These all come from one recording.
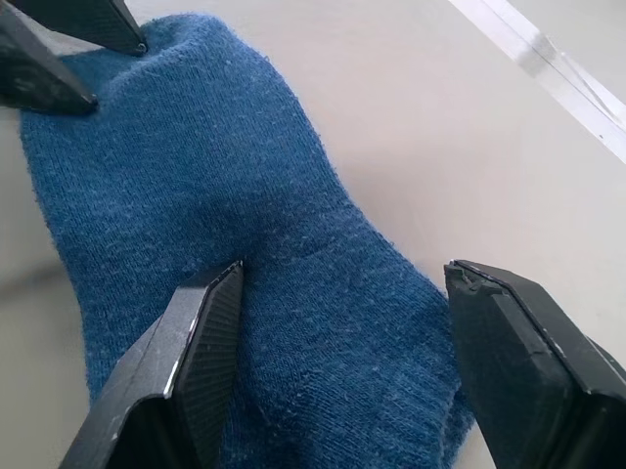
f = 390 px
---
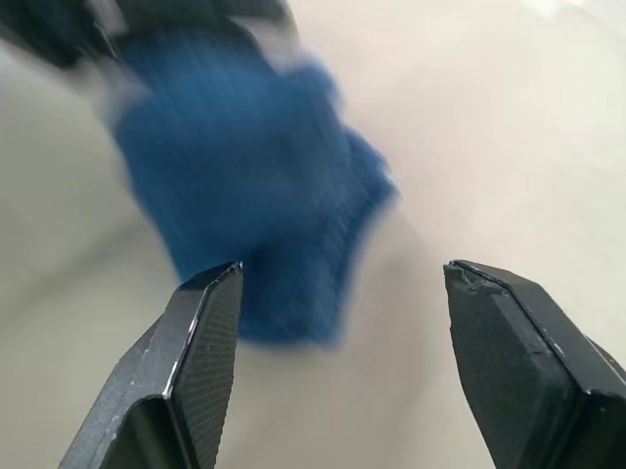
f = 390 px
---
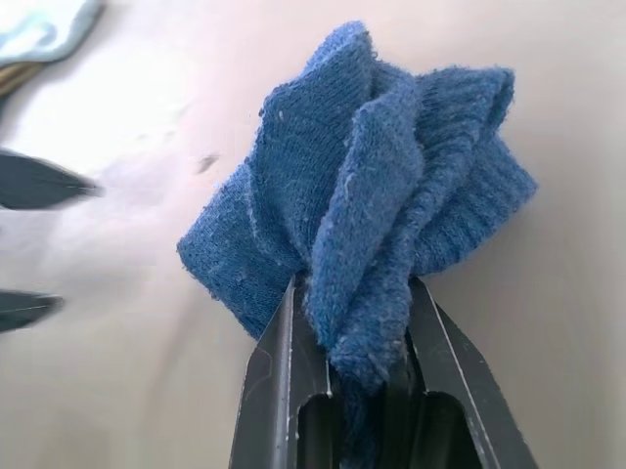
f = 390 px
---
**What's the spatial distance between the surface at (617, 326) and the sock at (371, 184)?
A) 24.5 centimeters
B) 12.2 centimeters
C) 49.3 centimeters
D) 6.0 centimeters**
D

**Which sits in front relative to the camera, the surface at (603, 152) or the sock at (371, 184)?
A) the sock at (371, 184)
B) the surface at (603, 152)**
A

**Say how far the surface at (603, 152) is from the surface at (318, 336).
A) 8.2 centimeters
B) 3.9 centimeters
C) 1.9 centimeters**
A

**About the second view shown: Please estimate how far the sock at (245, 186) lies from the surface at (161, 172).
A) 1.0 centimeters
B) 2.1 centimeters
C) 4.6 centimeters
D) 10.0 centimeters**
B

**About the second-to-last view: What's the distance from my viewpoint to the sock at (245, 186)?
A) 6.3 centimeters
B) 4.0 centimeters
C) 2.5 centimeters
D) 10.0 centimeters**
D

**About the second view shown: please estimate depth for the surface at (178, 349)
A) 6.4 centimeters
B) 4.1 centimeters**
A

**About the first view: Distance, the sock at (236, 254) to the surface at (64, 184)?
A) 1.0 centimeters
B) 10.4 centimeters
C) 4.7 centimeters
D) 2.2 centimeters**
C

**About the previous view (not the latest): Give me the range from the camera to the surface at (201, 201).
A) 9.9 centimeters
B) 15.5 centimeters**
A

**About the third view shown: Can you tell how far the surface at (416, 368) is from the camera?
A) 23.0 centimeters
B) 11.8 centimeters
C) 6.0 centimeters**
C

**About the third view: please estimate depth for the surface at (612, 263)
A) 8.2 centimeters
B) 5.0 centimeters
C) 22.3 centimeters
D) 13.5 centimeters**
A

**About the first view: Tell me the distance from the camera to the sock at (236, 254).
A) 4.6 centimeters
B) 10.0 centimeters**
B

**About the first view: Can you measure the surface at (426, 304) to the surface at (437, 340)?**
0.9 centimeters.

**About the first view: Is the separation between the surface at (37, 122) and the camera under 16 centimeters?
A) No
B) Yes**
B

